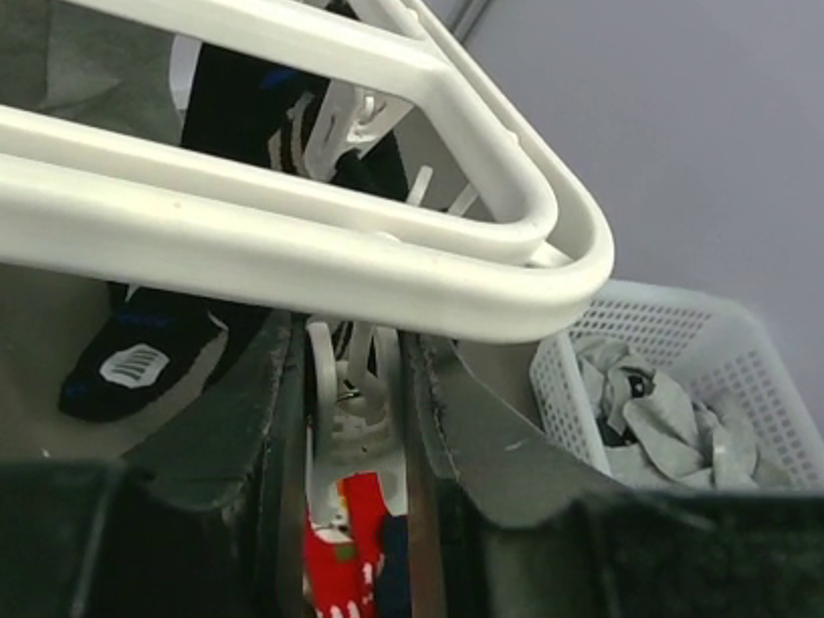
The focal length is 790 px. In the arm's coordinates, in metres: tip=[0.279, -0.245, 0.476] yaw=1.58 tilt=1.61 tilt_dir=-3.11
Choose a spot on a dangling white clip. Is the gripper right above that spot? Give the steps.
Dangling white clip: pixel (354, 396)
Where the gripper would land: (358, 327)
Gap right in the picture: about 0.001 m
Gap up in the picture: about -0.013 m
Picture right, in the arm's axes = (cos(yaw), sin(yaw)) = (cos(1.58), sin(1.58)) = (-0.009, 1.000)
Picture up, in the arm's axes = (-sin(yaw), cos(yaw)) = (-1.000, -0.009)
Move = gap right * picture right + gap up * picture up = 0.001 * (-0.009, 1.000) + (-0.013) * (-1.000, -0.009) = (0.013, 0.001) m
Goal = tip + move = (0.279, -0.245) + (0.013, 0.001) = (0.292, -0.244) m
Distance to move = sqrt(0.013^2 + 0.001^2) = 0.013 m
Lined up (within 0.02 m)? 0.013 < 0.02, so yes
